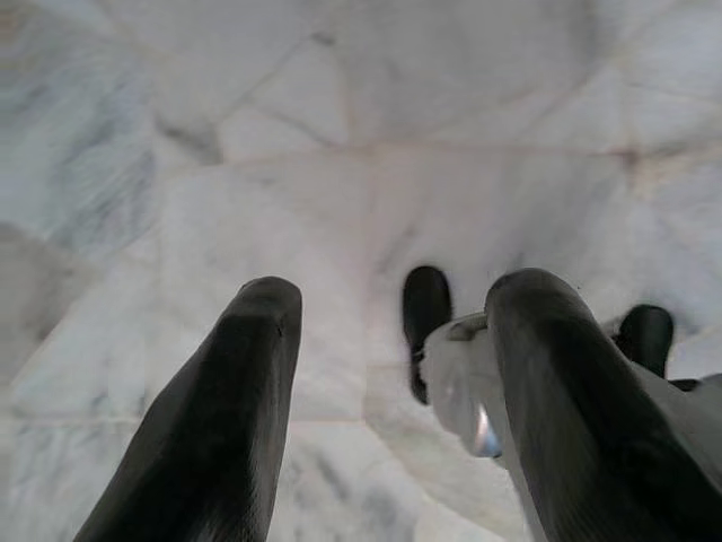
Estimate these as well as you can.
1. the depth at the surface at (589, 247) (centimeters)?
Around 62.6 cm.
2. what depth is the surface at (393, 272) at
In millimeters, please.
Close to 641 mm.
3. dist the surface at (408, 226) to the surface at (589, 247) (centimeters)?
Looks like 25.0 cm.
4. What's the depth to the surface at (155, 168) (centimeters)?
Somewhere near 65.8 cm.
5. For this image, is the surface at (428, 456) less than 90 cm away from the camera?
yes
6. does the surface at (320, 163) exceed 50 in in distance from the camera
no
